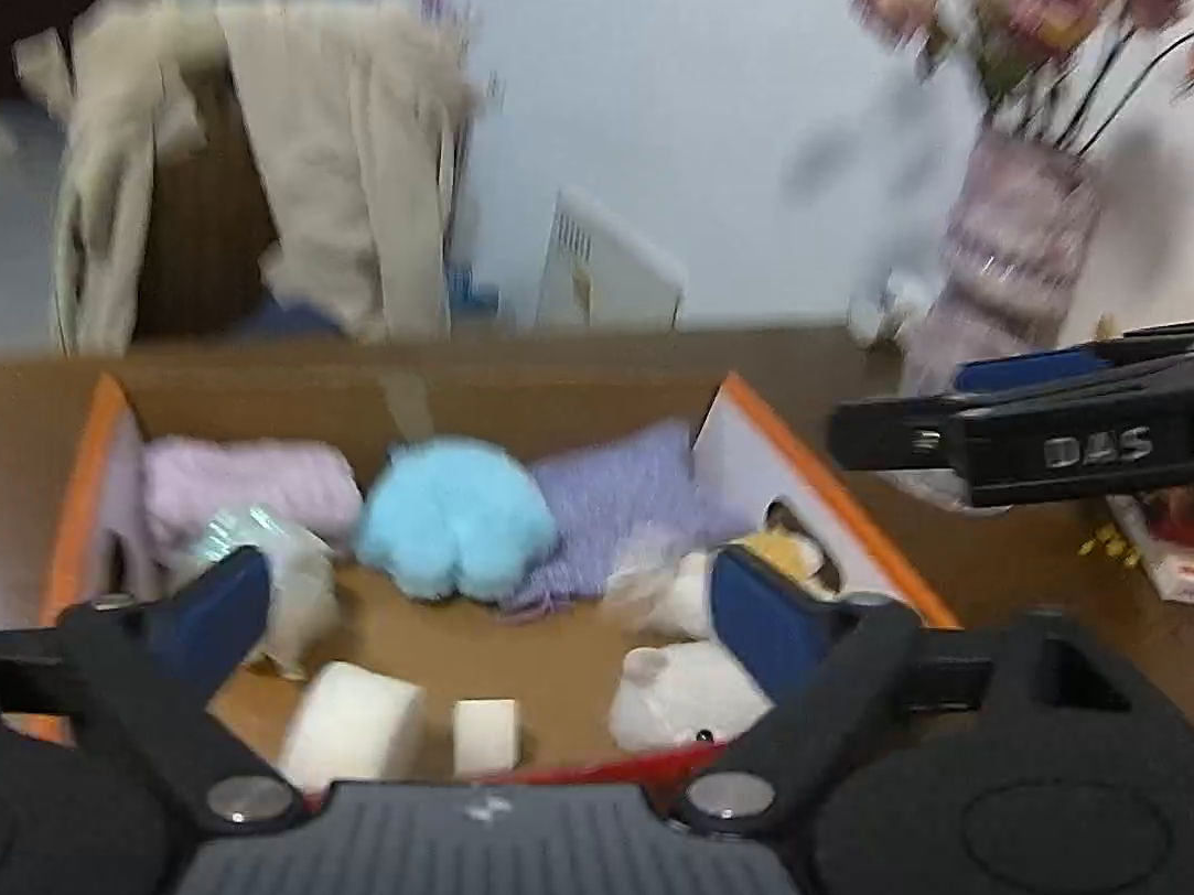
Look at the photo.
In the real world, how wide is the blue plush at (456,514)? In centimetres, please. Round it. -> 8 centimetres.
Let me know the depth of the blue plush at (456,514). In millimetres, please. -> 362 millimetres.
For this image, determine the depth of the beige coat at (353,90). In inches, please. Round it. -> 39 inches.
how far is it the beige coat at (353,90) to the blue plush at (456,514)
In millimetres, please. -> 754 millimetres.
